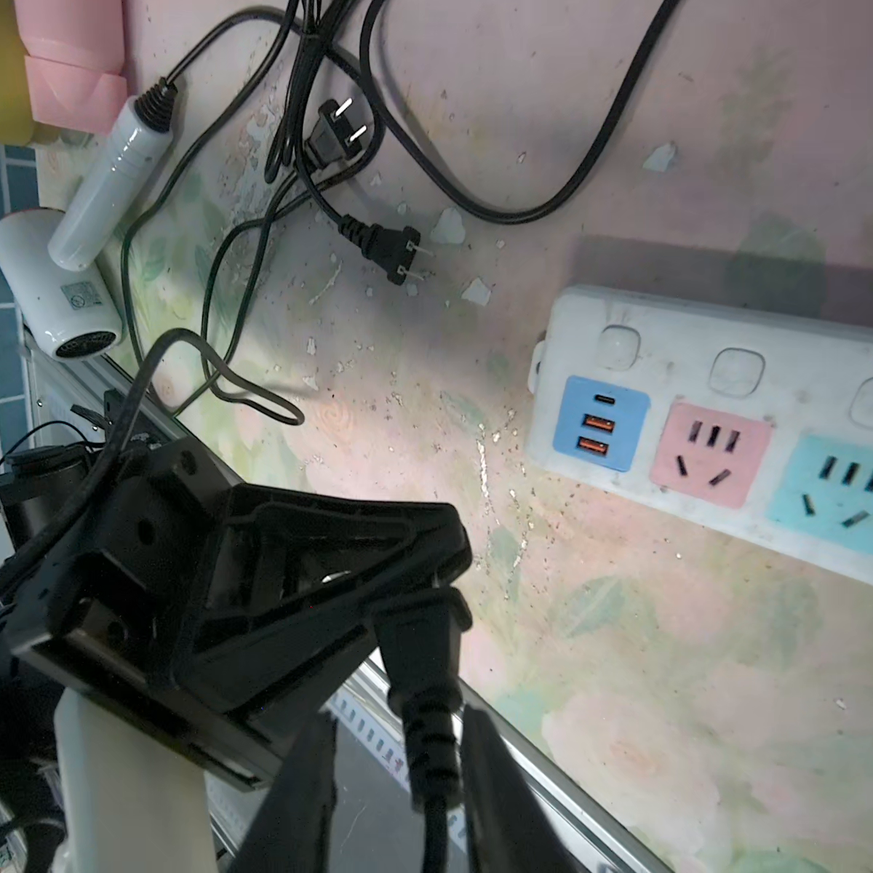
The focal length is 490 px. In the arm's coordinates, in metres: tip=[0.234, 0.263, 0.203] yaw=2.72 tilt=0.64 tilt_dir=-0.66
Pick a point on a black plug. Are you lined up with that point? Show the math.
Black plug: pixel (423, 642)
Where the gripper would land if lowered vertically: (440, 663)
Error right in the image ≈ -0.006 m
Error up in the image ≈ 0.001 m
Image right, in the arm's axes = (cos(yaw), sin(yaw)) = (cos(2.72), sin(2.72)) = (-0.912, 0.409)
Image up, in the arm's axes = (-sin(yaw), cos(yaw)) = (-0.409, -0.912)
Move = error right × image right + error up × image up = -0.006 × (-0.912, 0.409) + 0.001 × (-0.409, -0.912) = (0.005, -0.003) m
Target = tip + move = (0.234, 0.263) + (0.005, -0.003) = (0.239, 0.260) m
Distance to move = √(0.005² + (-0.003)²) = 0.006 m
Lined up (within 0.02 m)? 0.006 < 0.02, so yes
